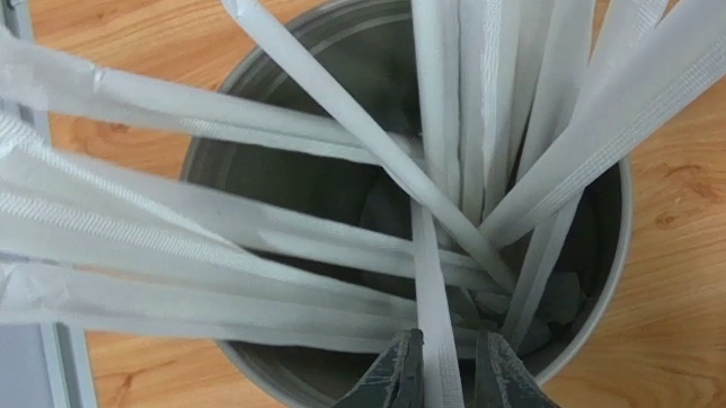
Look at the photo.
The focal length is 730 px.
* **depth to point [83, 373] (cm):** 37
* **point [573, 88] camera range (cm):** 15
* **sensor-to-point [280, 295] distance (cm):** 18
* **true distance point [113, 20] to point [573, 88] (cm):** 29
